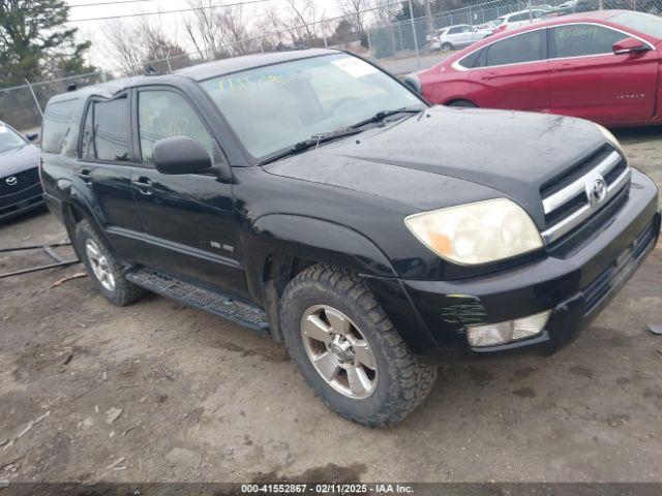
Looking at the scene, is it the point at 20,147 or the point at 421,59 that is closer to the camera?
the point at 20,147

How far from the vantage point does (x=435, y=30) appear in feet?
52.4

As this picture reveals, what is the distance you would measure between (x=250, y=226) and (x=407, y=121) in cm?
117

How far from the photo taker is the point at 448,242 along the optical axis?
210 cm

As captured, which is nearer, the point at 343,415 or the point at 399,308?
the point at 399,308

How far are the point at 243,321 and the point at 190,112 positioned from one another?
1231 mm

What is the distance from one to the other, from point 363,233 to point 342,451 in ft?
3.61

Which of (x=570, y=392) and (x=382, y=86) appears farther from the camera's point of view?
(x=382, y=86)

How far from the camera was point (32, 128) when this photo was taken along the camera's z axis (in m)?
23.6

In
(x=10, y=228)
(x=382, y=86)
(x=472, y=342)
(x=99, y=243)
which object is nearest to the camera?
(x=472, y=342)

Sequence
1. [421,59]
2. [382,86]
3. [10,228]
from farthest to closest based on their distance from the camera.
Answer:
[421,59]
[10,228]
[382,86]

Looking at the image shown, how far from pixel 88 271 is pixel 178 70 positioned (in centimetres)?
237

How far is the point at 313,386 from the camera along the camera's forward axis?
9.33 feet

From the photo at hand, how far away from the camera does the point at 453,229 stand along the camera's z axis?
83.0 inches

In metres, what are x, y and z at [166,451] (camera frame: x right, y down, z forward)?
(-0.86, 1.05, 2.81)

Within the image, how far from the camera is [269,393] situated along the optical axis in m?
3.12

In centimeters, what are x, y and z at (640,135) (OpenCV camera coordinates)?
(378, -137, 662)

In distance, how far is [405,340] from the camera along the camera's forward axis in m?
2.27

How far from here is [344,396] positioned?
270cm

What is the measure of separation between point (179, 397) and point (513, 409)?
6.23ft

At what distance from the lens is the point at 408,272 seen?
214cm

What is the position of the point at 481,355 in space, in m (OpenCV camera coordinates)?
(0.61, 0.44, 2.20)

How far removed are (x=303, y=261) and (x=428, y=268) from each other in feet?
2.47
